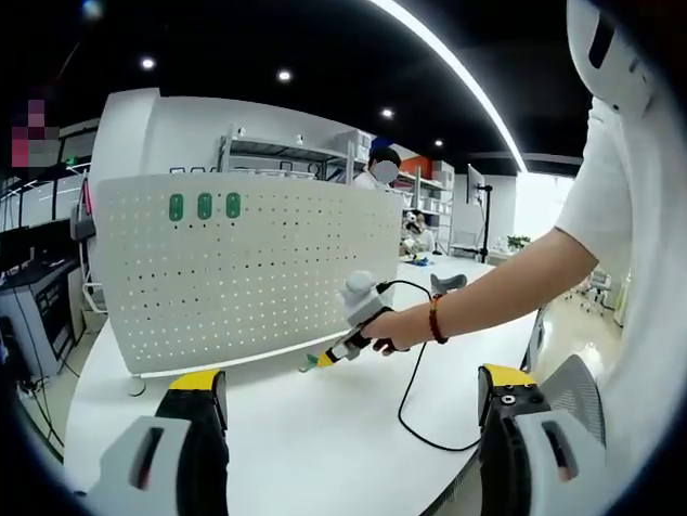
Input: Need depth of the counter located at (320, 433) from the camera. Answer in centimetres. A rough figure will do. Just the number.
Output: 26
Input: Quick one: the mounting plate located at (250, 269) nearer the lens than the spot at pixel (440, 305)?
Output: Nope
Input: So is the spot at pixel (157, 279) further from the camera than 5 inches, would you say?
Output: Yep
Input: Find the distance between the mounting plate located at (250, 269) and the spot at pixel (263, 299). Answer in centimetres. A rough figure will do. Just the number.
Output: 7
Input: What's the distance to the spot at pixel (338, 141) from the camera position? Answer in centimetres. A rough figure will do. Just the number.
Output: 302
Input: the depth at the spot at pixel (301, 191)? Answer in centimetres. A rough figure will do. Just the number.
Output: 44
